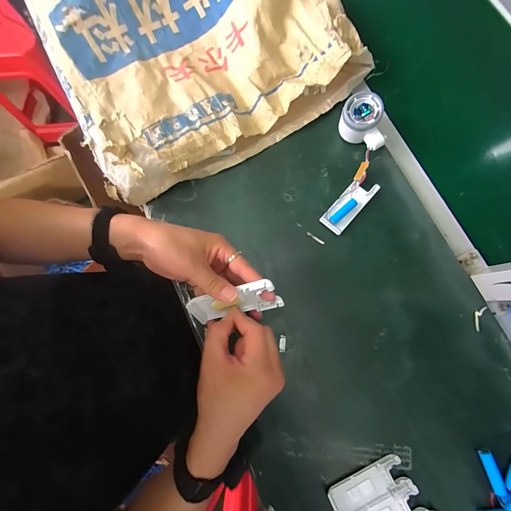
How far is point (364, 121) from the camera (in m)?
0.386
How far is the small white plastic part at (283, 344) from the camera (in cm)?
38.6
